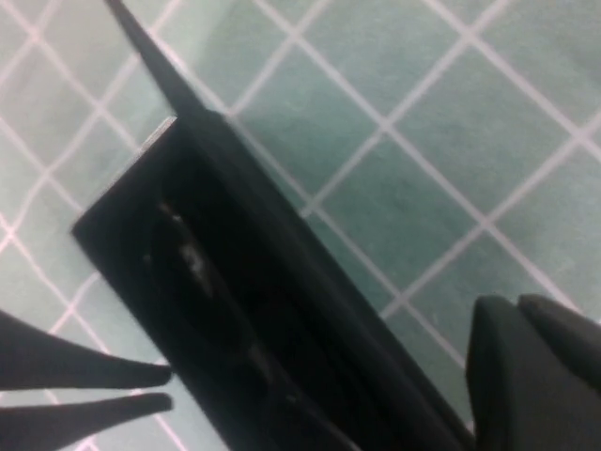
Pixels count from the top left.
What's the range from the camera to the spot at pixel (175, 412) in millimeters? -> 243 millimetres
Is the distance from the camera to the spot at pixel (584, 362) greater than the distance to the spot at pixel (42, 423)? -> nope
Tell me the distance from the viewpoint to the spot at pixel (489, 197). Give it in millimeters. -> 193 millimetres
depth of the spot at pixel (514, 49)
Give it in millimeters. -> 187 millimetres
Find the distance between the spot at pixel (476, 61) and the camera. Give it in millimeters. -> 191 millimetres
Camera-to-spot at pixel (369, 19) range in millimeters? -> 203 millimetres
